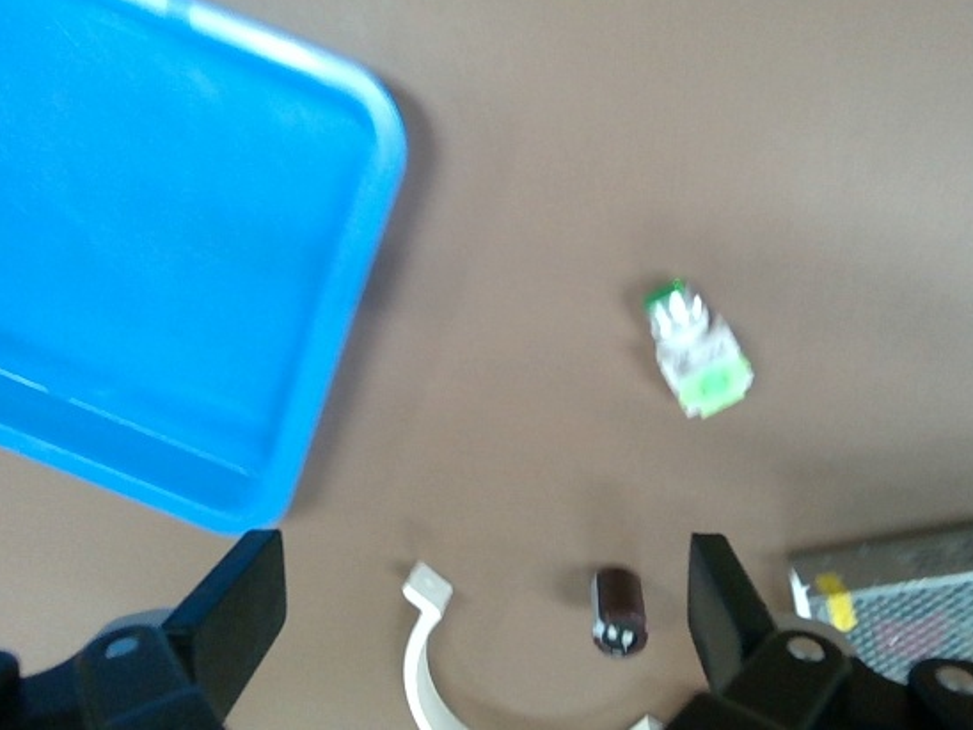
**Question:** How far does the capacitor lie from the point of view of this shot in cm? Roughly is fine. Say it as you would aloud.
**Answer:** Thirty-nine centimetres.

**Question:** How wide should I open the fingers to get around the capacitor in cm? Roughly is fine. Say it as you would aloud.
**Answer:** Three centimetres.

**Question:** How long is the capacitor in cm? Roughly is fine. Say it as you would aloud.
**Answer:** Five centimetres.

